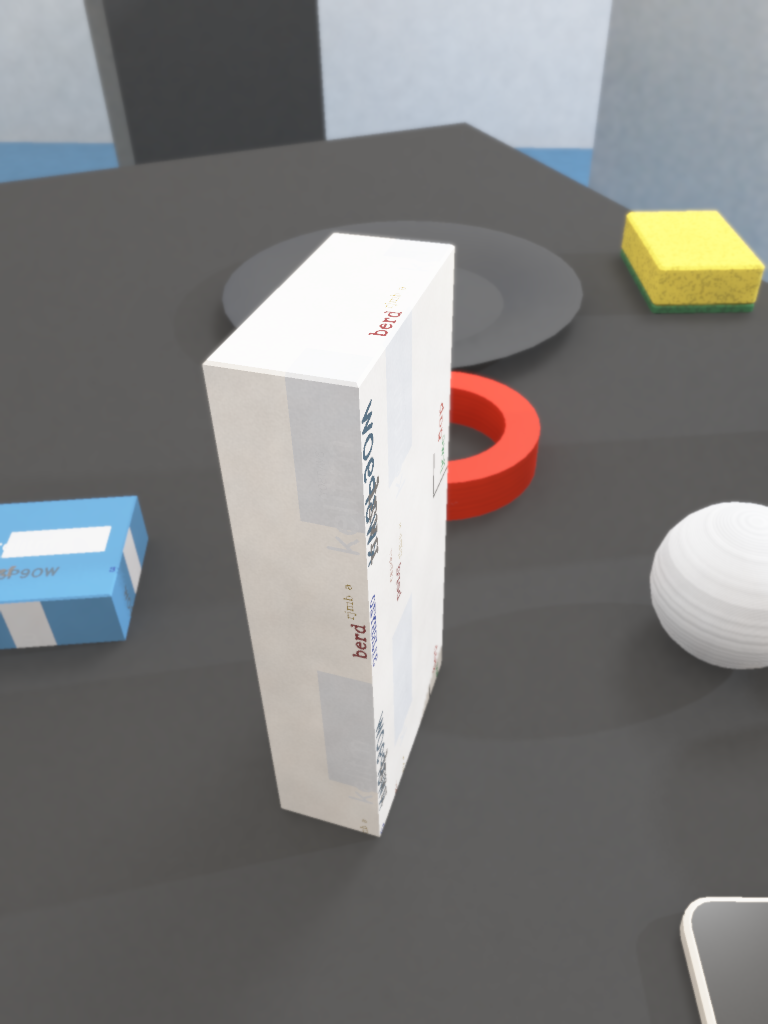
**Need the closer of the ball seen at (716, 585) and the sponge seen at (690, 263) to the camera. Tell me briefly.**
That's the ball.

**Depth estimate for point (249, 292), please. Tell me briefly.**
About 0.614m from the camera.

**Find the distance between the ball seen at (716, 585) and the box seen at (341, 511). Tell me briefly.**
~0.174m

**Depth reading at the box seen at (341, 511)? Tell me briefly.**
Around 0.200m.

**how far is the sponge seen at (690, 263) from point (643, 192) in real life
Tell me briefly.**
Around 1.272m.

**Assess if point (265, 484) is at a larger distance from the camera than point (368, 838).**
Nope.

**Does point (544, 910) appear deeper in the image than point (722, 226)?**
Nope.

**Give me the depth of point (643, 192). Tell me briefly.**
Approximately 1.716m.

